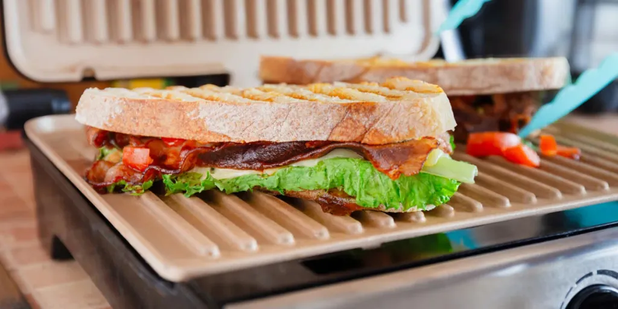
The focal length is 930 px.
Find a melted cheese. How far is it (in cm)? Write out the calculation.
Position in the image: (271, 171)
Endpoints: (191, 171), (361, 156)
Size in the image = √((361 - 191)² + (171 - 156)²) = 171 px
Real size ≈ 6.5 cm
Distance from the camera = focal length × real size / size in the image = 930 × 6.5 / 171 = 35.4 cm
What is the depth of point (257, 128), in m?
0.341
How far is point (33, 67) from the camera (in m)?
0.493
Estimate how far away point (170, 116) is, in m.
0.352
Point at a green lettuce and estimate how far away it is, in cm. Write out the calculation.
Position in the image: (326, 180)
Endpoints: (162, 177), (457, 187)
Size in the image = √((457 - 162)² + (187 - 177)²) = 295 px
Real size ≈ 10.7 cm
Distance from the camera = focal length × real size / size in the image = 930 × 10.7 / 295 = 33.7 cm
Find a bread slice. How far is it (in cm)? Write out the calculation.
Position in the image: (273, 111)
Endpoints: (78, 111), (452, 114)
Size in the image = √((452 - 78)² + (114 - 111)²) = 374 px
Real size ≈ 13.8 cm
Distance from the camera = focal length × real size / size in the image = 930 × 13.8 / 374 = 34.3 cm
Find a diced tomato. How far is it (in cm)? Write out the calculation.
Position in the image: (490, 143)
Endpoints: (466, 146), (521, 139)
Size in the image = √((521 - 466)² + (146 - 139)²) = 55 px
Real size ≈ 2.5 cm
Distance from the camera = focal length × real size / size in the image = 930 × 2.5 / 55 = 42.3 cm
